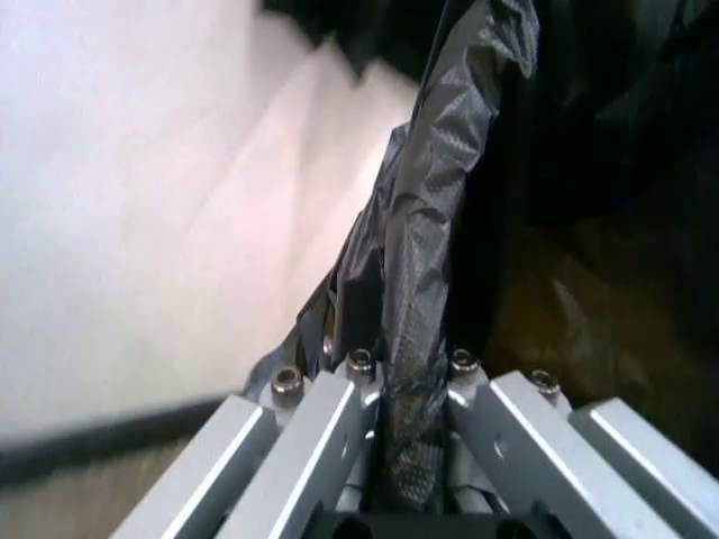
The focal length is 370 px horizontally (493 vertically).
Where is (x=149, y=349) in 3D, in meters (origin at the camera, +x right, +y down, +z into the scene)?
(-0.221, 0.061, 0.388)

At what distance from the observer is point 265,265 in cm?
41.9

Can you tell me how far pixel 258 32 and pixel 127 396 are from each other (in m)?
0.319

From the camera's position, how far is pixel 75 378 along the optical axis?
0.360 meters

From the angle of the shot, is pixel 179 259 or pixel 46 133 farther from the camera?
pixel 179 259

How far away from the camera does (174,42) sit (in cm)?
28.2

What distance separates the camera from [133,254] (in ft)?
1.103

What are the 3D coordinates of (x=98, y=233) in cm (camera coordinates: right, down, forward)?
(-22.4, -2.6, 31.3)

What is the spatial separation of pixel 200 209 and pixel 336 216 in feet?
0.511

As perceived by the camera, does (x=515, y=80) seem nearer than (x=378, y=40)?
Yes

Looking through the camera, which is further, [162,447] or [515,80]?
[162,447]

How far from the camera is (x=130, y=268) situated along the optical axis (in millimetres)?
341

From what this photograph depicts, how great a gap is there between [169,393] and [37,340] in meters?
0.134

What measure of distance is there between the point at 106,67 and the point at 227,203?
0.417 ft

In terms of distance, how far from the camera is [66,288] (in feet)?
1.049

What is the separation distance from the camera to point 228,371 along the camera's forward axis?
45.8 centimetres

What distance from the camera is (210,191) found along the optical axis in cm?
34.9
